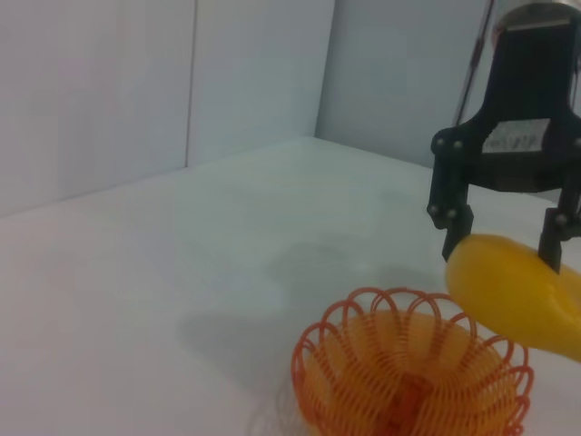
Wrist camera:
The surface at (351, 58) and the surface at (160, 273): distance, in mm? Answer in JSON. -> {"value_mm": 665}
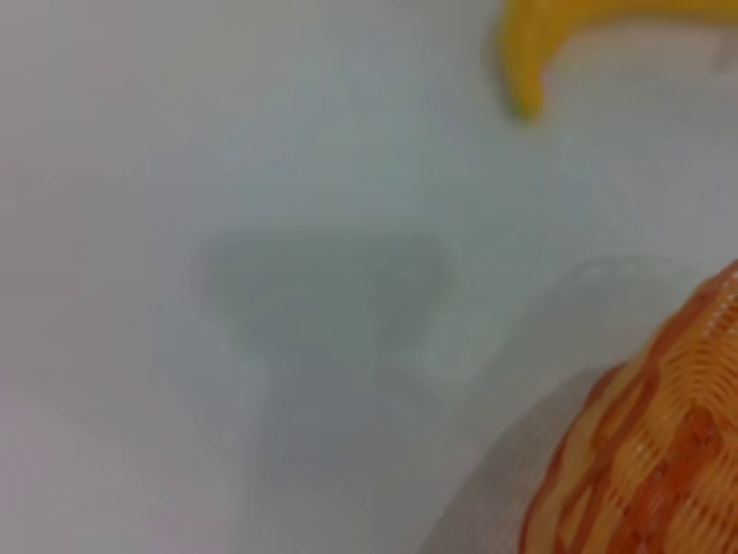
The surface at (54, 499) and the surface at (532, 201): distance, in mm? Answer in JSON. -> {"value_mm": 258}
